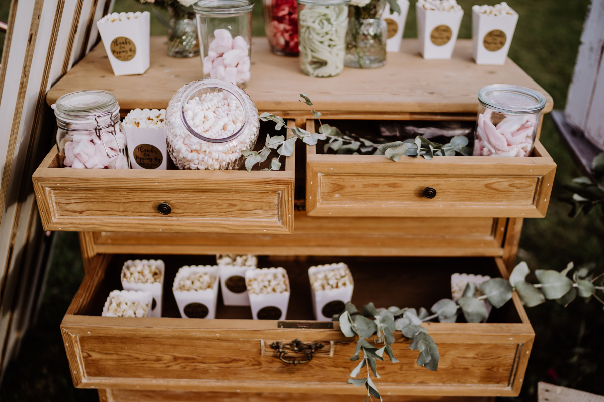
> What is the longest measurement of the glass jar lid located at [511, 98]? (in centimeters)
10.8 cm
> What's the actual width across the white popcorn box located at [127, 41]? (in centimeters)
8.5 cm
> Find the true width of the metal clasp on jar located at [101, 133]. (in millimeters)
33 mm
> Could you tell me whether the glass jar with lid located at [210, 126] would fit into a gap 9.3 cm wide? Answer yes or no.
No
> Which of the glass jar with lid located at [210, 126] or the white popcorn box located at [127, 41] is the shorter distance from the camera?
The glass jar with lid
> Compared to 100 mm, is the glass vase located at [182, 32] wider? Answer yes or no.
No
